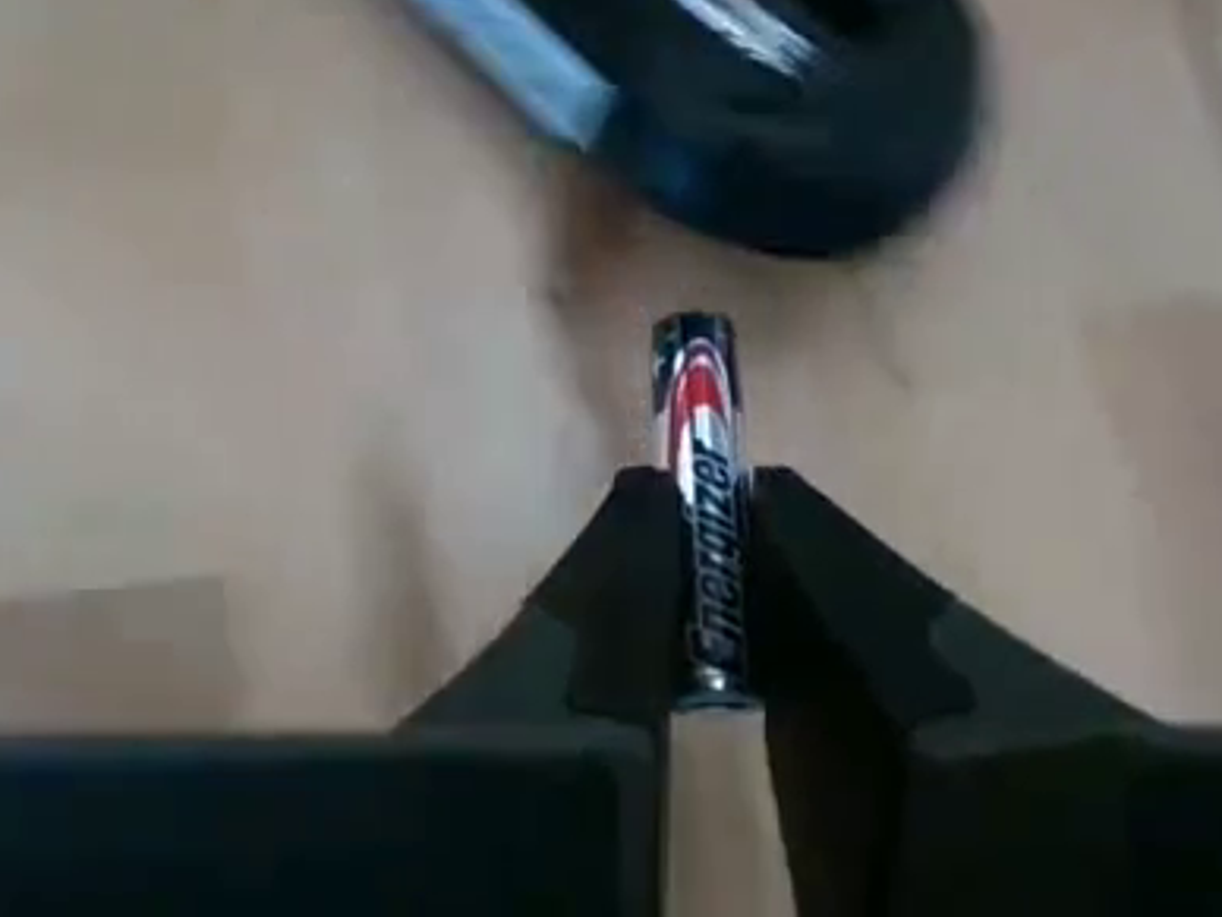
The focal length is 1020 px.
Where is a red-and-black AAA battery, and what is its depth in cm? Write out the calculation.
Pixel: (691, 417)
Edge pixels: (688, 313), (723, 708)
Apparent size = √((723 - 688)² + (708 - 313)²) = 397 px
True size ≈ 4.0 cm
Distance from the camera = focal length · true size / apparent size = 1020 · 4.0 / 397 = 10.3 cm
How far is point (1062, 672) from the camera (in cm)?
6.4
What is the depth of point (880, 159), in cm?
13.8
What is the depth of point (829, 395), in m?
0.142
